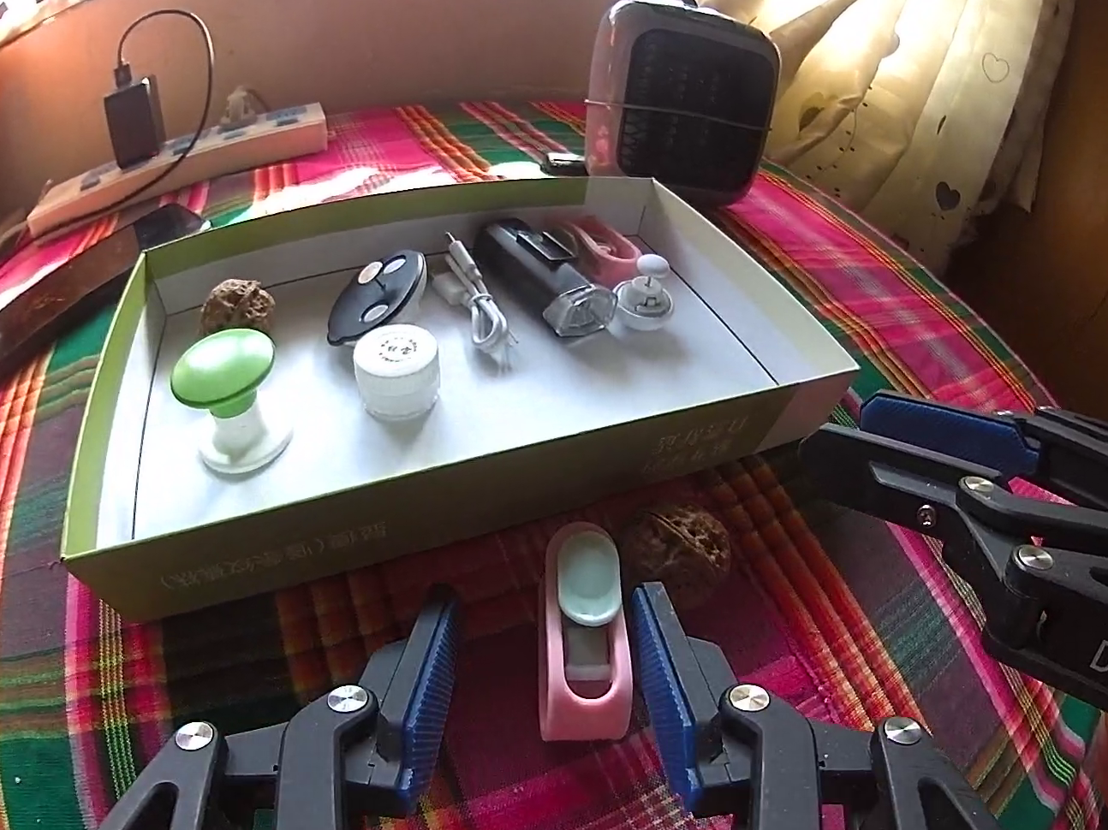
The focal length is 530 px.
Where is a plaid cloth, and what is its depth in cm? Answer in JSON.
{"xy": [855, 613], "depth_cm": 14.0}
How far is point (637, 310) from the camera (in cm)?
19.5
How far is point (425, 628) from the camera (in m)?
0.10
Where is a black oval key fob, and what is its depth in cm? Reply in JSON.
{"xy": [390, 285], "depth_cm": 17.3}
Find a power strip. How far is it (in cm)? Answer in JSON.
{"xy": [294, 131], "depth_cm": 29.3}
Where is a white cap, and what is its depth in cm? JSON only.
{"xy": [399, 354], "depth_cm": 15.3}
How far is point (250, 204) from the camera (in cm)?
25.1
